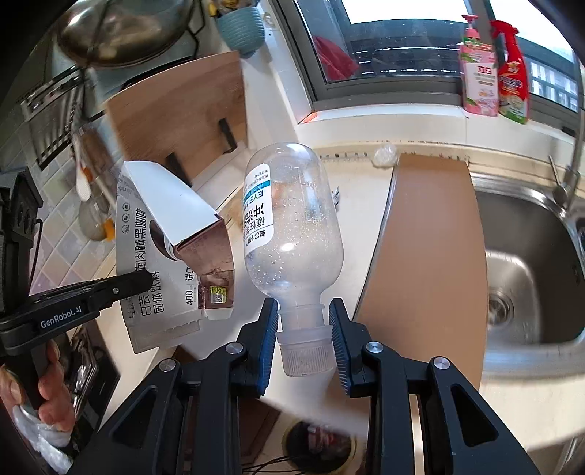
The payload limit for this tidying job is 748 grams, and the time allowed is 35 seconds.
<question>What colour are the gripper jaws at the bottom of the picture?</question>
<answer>Black</answer>
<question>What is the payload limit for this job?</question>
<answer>748 grams</answer>
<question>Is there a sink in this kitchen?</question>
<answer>Yes, there is a metal sink on the right side.</answer>
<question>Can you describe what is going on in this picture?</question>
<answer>In a kitchen with a sink and a window, black grippers are reaching over a white counter, with a clear upside-down plastic bottle between one pair of jaws and a crumpled printed package at another.</answer>
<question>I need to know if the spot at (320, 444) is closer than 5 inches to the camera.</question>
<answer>No.</answer>
